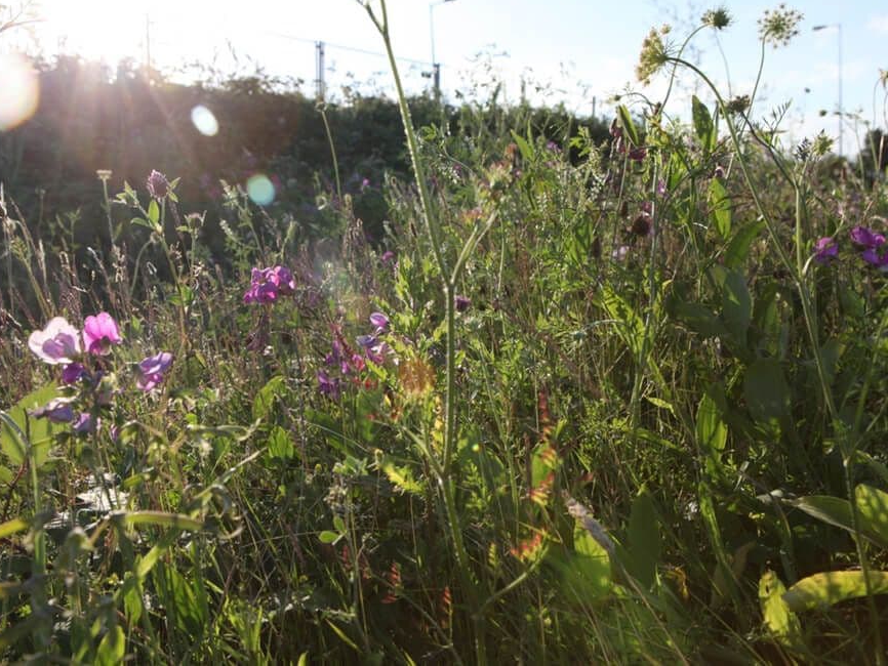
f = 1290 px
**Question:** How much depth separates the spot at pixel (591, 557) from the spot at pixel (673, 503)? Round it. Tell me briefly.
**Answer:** 0.16 m, approximately.

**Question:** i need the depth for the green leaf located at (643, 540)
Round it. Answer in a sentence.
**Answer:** The green leaf located at (643, 540) sits about 0.93 m away.

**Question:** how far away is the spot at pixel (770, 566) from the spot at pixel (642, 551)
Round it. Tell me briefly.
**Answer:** ~0.16 m

